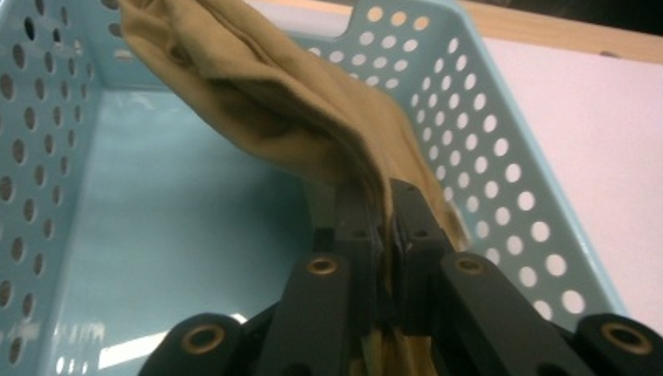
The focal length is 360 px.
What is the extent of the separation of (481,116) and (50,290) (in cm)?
21.3

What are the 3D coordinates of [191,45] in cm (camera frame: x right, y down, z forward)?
(-3.7, -3.7, 9.5)

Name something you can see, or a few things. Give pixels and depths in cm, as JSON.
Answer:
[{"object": "tan cloth", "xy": [271, 105], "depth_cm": 10.1}, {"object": "light blue perforated basket", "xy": [501, 154], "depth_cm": 17.4}]

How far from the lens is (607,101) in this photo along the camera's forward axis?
0.367m

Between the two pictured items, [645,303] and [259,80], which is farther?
[645,303]

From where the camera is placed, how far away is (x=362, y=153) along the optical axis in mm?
97

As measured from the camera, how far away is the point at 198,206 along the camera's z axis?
190 mm

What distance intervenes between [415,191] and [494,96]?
0.105 meters

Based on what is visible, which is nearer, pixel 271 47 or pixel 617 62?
pixel 271 47

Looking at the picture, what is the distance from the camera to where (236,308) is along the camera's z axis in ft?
0.558

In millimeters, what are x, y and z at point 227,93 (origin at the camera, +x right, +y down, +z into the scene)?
(-29, -27, 103)

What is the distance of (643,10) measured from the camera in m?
1.092

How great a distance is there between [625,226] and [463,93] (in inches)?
7.77

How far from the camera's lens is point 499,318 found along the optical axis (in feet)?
0.184

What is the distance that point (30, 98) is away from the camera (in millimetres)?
136

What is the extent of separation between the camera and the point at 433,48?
226mm

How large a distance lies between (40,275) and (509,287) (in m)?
0.164
